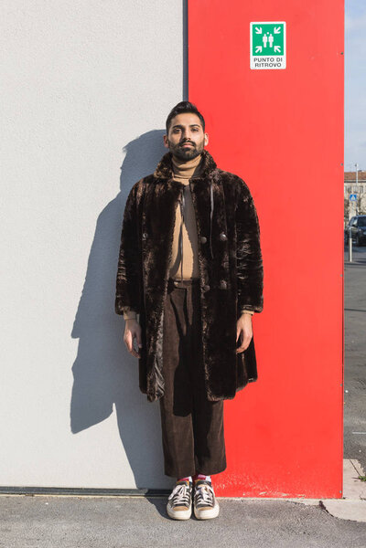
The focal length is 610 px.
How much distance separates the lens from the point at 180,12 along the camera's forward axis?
10.8 ft

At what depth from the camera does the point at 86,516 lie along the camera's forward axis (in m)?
3.22

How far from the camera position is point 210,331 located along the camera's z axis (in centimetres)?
305

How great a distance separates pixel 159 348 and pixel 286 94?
1.49m

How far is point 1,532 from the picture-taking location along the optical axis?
10.0 feet

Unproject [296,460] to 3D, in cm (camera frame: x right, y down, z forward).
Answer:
(63, 104, 339)

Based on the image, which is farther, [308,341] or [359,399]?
[359,399]

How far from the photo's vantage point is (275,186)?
10.7ft

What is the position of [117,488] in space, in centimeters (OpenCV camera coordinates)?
(-37, 123, 351)

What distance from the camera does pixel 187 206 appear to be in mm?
3133

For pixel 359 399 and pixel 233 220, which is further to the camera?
pixel 359 399

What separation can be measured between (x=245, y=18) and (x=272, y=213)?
3.39 feet

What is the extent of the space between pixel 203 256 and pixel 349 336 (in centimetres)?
601

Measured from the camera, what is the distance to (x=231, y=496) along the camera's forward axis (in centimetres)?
342

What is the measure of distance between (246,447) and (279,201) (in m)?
1.38

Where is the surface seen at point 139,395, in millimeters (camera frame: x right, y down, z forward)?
(-247, 690, 3480)

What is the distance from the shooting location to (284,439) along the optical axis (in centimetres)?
339

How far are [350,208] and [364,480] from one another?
69287mm

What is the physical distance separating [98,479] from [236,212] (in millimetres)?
1728

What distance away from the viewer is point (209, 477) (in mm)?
3352
